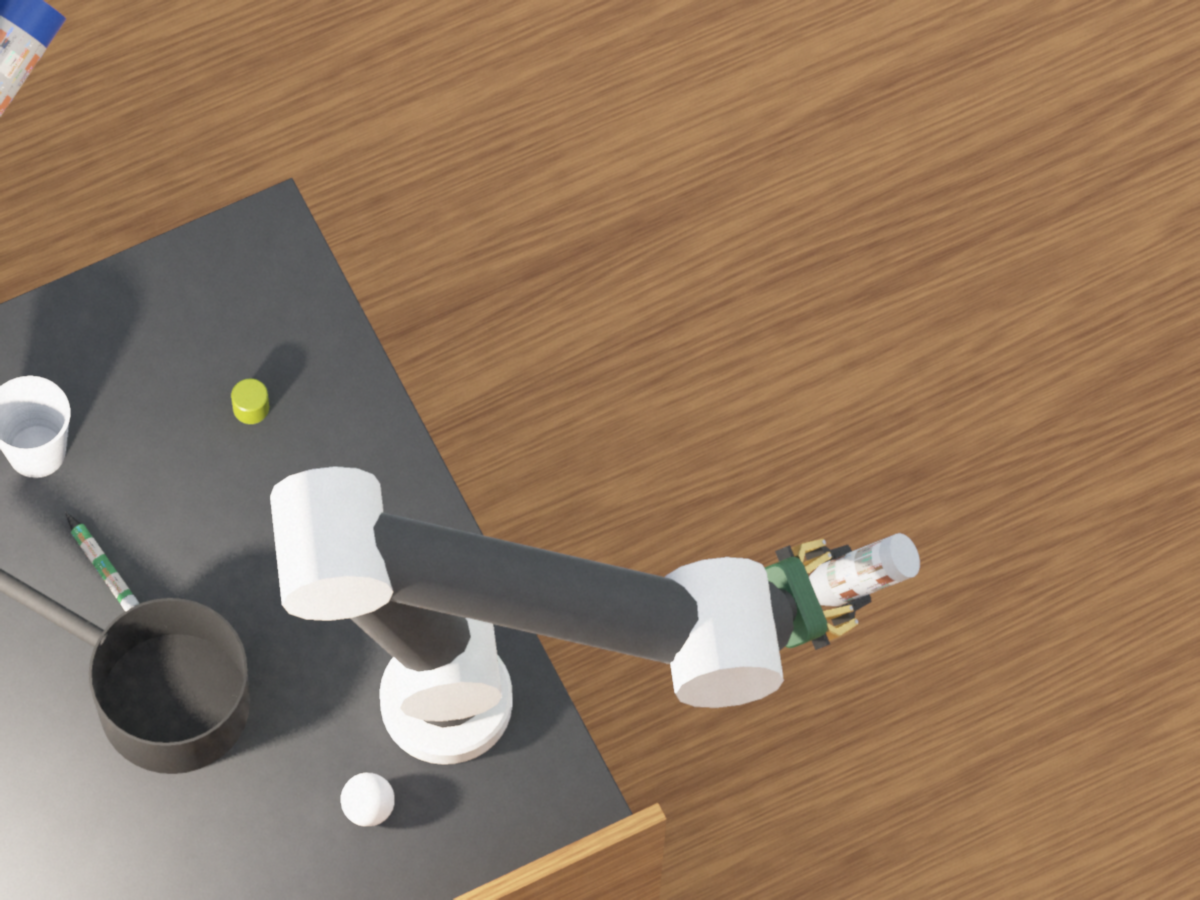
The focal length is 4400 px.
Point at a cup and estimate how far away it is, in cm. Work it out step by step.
Pixel: (33, 425)
Edges: (35, 377), (35, 476)
Size in the image = 476 − 377 = 99 px
True size ≈ 11.2 cm
Distance = focal length × true size ÷ size in the image = 4400 × 11.2 ÷ 99 = 497.8 cm
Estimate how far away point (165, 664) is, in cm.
481.6
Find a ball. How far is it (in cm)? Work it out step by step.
Pixel: (367, 799)
Edges: (349, 818), (386, 781)
Size in the image = √((386 − 349)² + (818 − 781)²) = 52 px
True size ≈ 5.5 cm
Distance = focal length × true size ÷ size in the image = 4400 × 5.5 ÷ 52 = 465.4 cm
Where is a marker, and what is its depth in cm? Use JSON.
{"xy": [101, 563], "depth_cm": 485.1}
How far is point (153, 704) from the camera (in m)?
4.797
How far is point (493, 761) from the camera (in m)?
4.780
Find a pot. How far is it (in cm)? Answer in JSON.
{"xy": [159, 678], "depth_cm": 480.9}
